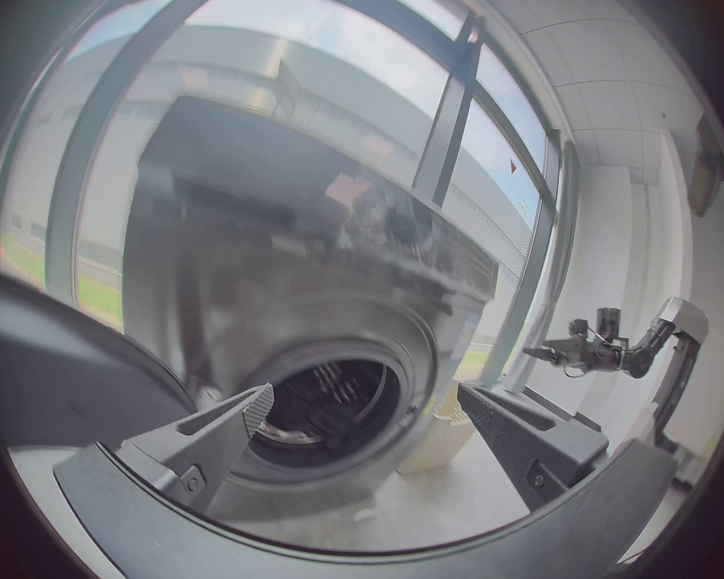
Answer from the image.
Q1. From the camera, how far is the point at [344, 311]?
A1. It's about 24.1 centimeters away.

Q2. What depth does the camera see the point at [290, 370] at?
A2. Roughly 23.2 centimeters.

Q3. Find the distance between the point at [395, 135] and the camera.
A3. Around 76.5 centimeters.

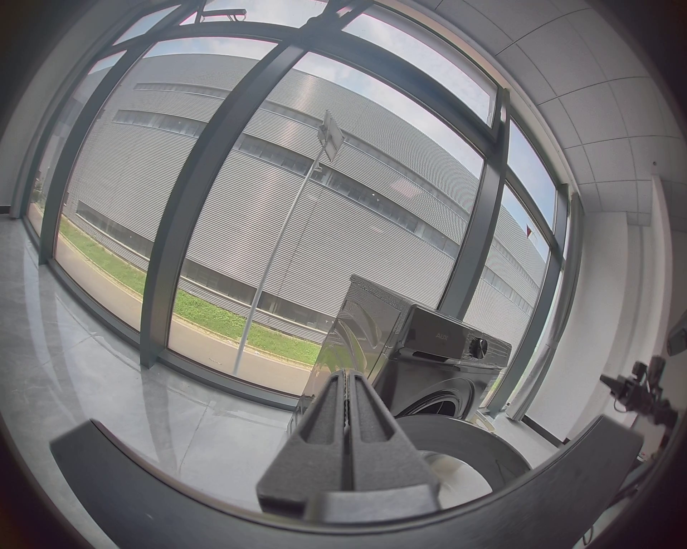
Q4. From the camera, how far is the point at [357, 356]?
A4. It's about 47.5 centimeters away.

Q5. What depth does the camera see the point at [365, 313] at?
A5. Roughly 53.3 centimeters.

Q6. Find the distance between the point at [409, 109] and the camera.
A6. Around 89.4 centimeters.

